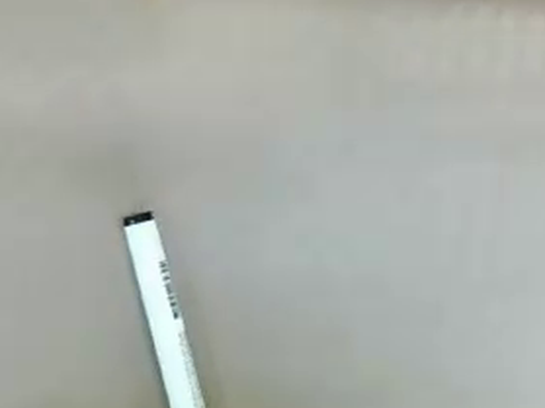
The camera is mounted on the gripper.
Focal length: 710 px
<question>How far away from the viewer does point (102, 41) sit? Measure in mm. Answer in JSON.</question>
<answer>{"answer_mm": 222}</answer>
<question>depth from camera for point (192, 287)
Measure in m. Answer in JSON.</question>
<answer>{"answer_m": 0.229}</answer>
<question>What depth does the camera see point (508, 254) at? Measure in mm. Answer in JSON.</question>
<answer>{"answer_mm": 250}</answer>
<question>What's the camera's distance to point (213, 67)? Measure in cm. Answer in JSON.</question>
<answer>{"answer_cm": 22.9}</answer>
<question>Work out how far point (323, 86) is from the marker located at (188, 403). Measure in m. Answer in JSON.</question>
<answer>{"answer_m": 0.114}</answer>
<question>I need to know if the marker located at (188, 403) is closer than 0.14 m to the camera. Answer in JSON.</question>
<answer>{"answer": false}</answer>
